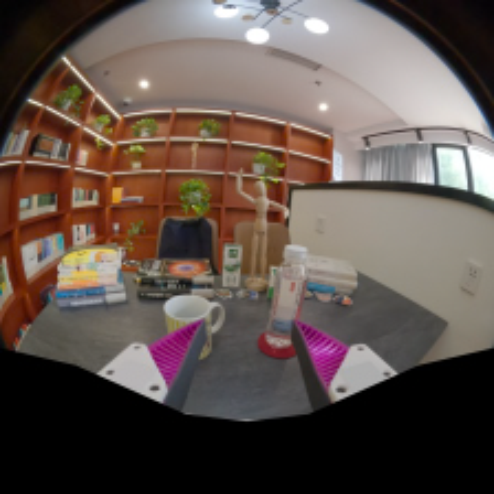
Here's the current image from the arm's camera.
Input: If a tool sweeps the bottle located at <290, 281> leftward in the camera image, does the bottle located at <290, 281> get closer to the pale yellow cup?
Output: yes
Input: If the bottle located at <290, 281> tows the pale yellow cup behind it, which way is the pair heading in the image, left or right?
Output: right
